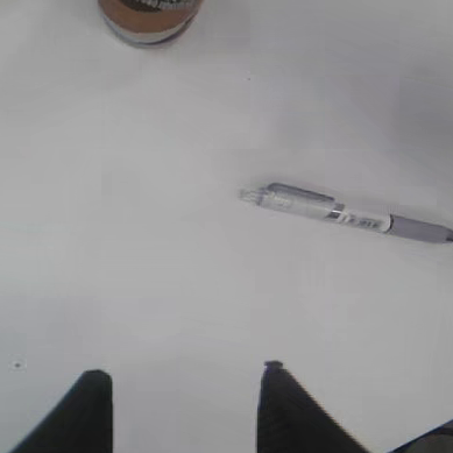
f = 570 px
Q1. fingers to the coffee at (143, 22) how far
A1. 234 millimetres

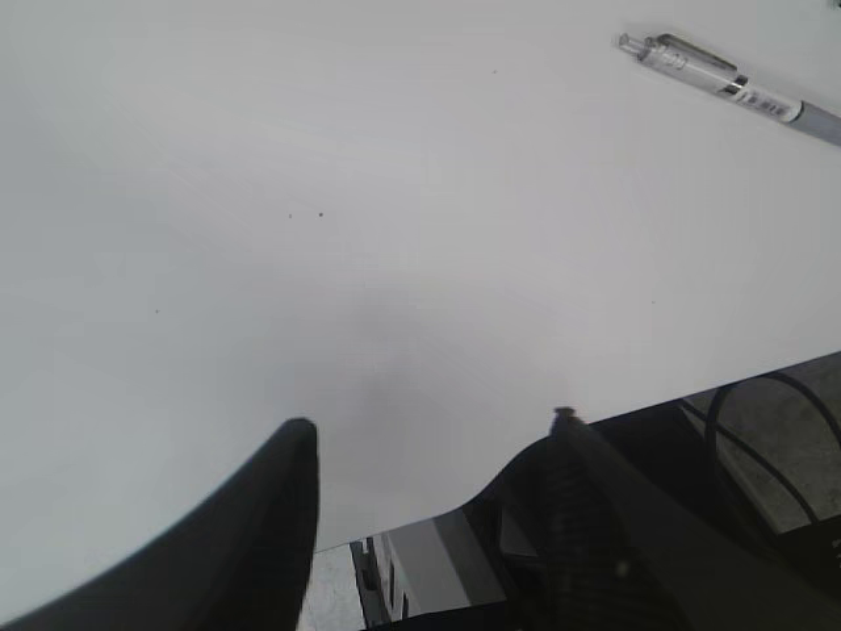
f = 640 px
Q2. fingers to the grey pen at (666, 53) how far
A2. 246 millimetres

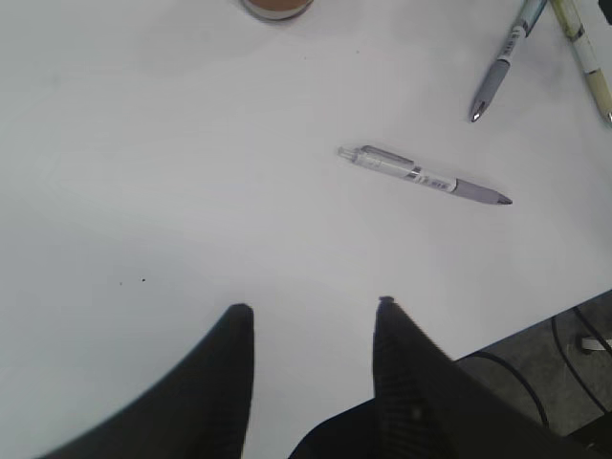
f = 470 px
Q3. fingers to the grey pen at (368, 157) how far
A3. 225 millimetres

